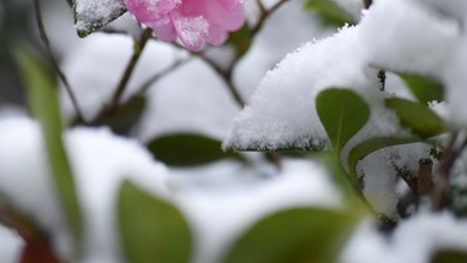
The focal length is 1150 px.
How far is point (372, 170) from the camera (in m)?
0.357
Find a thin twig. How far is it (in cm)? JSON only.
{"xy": [40, 21], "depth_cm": 39.4}
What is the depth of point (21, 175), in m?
0.282
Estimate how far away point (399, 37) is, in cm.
30.8
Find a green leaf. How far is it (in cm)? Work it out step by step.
Position in the image: (51, 135)
Edges: (25, 49), (81, 247)
Size in the image = sqrt((81 - 25)**2 + (247 - 49)**2) = 206 px
True size ~ 4.7 cm
Distance from the camera = focal length * true size / size in the image = 1150 * 4.7 / 206 = 26.2 cm
